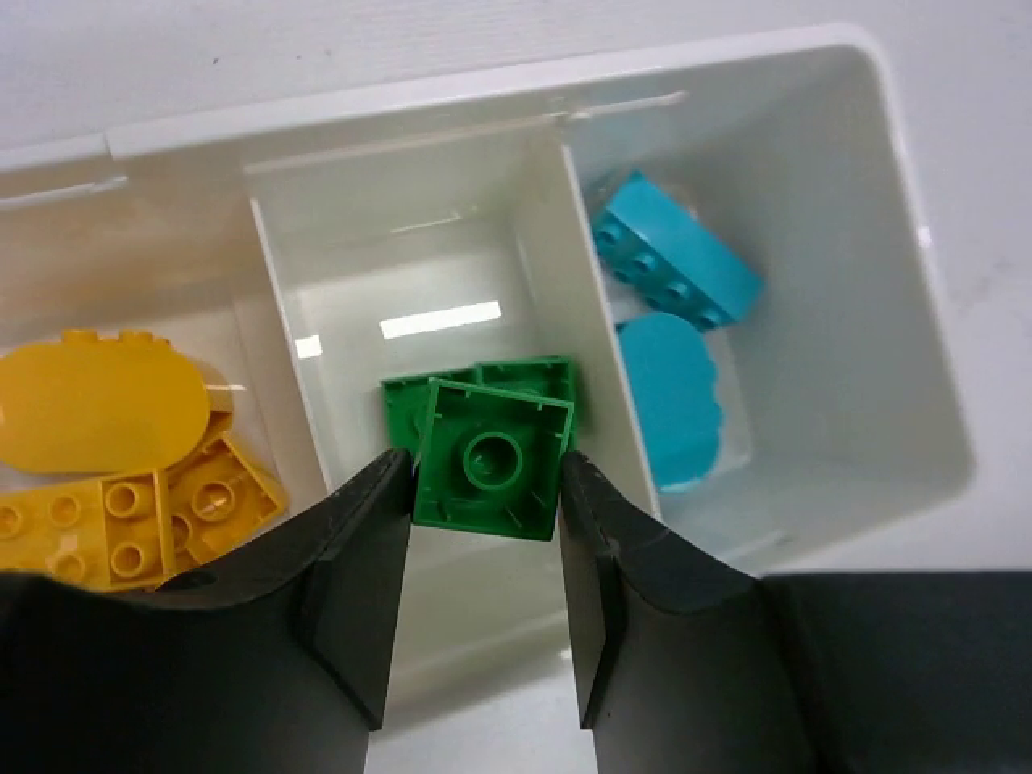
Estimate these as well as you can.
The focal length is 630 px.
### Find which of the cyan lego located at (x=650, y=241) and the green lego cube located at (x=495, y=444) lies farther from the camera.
The cyan lego is farther.

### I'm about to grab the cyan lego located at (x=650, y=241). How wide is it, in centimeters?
Around 3.4 cm, I'd say.

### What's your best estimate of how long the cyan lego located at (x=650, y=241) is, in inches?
Roughly 2.5 in.

